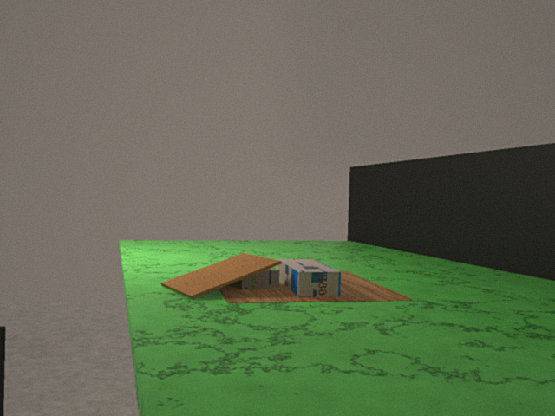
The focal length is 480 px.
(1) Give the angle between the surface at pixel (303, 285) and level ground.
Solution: 90°
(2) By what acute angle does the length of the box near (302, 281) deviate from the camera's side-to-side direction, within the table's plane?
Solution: 78°
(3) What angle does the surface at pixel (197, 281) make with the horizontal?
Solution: 15°
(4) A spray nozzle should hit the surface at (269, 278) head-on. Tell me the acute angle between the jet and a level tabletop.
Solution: 0°
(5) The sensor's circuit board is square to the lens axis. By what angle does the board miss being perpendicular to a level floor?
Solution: 1°
